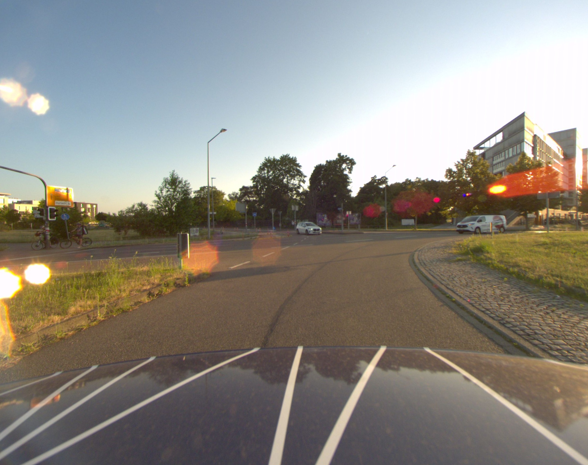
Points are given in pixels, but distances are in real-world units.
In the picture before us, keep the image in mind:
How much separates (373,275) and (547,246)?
9.26m

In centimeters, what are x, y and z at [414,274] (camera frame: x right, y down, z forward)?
(357, 122, 720)

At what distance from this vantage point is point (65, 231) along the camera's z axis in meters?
24.7

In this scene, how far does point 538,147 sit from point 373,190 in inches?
1947

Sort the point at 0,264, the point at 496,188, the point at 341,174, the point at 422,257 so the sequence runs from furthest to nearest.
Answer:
the point at 341,174
the point at 496,188
the point at 0,264
the point at 422,257

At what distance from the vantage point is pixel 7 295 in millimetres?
5423

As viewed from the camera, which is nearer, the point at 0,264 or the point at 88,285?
the point at 88,285

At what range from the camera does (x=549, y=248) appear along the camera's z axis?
9621 mm

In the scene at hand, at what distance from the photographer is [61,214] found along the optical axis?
25236 millimetres

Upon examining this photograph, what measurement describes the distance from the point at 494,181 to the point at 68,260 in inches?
1923

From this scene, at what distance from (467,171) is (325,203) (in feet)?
83.4

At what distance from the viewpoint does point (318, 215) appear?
50951 mm

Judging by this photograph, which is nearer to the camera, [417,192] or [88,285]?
[88,285]

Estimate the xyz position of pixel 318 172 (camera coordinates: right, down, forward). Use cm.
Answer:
(559, -1313, 5350)

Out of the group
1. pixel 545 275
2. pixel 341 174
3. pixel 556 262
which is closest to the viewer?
pixel 545 275

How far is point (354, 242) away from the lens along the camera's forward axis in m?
17.9

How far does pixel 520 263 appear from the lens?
7098 mm

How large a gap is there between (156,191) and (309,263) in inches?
1023

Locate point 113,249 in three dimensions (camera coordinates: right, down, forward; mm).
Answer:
(-12866, 1205, 18004)

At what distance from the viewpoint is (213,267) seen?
947cm

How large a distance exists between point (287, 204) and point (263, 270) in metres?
59.2

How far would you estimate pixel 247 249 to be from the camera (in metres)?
15.4

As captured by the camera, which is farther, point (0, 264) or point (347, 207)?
point (347, 207)
